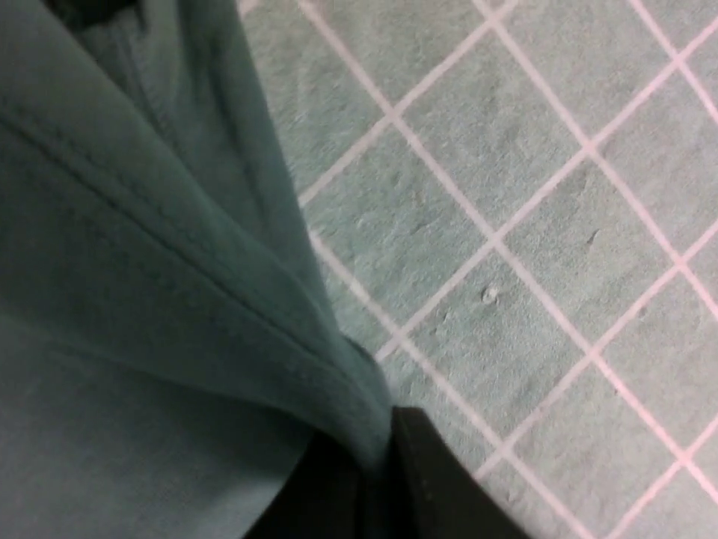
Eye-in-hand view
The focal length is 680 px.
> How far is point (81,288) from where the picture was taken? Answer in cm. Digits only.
12
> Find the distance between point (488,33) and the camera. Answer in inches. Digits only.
7
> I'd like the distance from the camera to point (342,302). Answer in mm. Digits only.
185
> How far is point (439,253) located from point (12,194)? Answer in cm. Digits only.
11
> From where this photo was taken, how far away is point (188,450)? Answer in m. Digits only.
0.14
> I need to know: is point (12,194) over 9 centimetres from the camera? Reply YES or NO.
YES.
